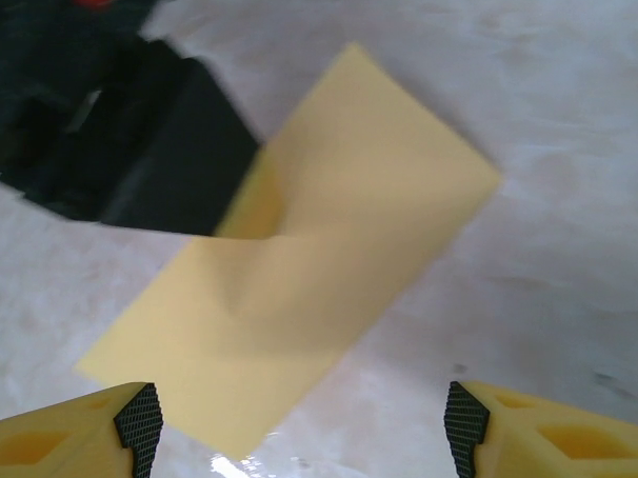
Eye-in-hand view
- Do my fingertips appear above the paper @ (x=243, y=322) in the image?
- No.
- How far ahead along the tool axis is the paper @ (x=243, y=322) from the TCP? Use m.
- 0.089m.
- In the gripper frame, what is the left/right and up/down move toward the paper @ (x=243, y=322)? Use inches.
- It's 1.1in to the left and 1.7in down.
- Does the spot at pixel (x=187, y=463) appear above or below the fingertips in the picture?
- In the picture, the spot at pixel (x=187, y=463) is below the fingertips.
